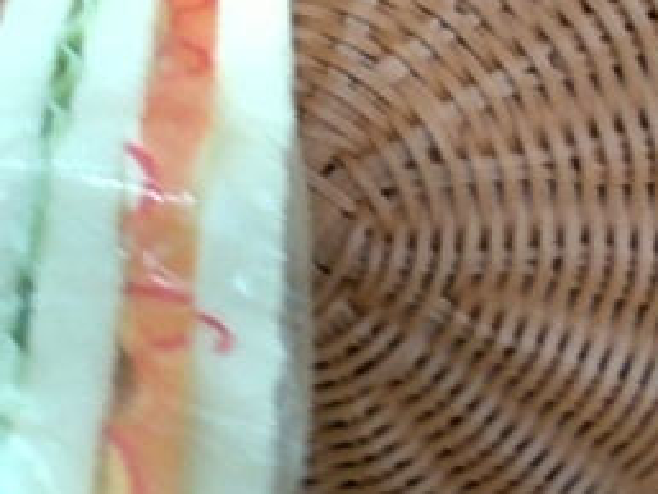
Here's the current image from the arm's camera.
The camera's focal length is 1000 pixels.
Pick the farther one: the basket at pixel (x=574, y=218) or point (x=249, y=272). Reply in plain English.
Checking the basket at pixel (x=574, y=218) against point (x=249, y=272), the farther from the camera turns out to be the basket at pixel (x=574, y=218).
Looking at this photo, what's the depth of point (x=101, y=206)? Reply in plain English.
The distance from the camera to point (x=101, y=206) is 5.5 inches.
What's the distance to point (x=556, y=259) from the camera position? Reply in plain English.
Point (x=556, y=259) lies at roughly 8.4 inches from the camera.
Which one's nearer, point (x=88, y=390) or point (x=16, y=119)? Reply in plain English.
Between point (x=88, y=390) and point (x=16, y=119), the one more in the foreground is point (x=88, y=390).
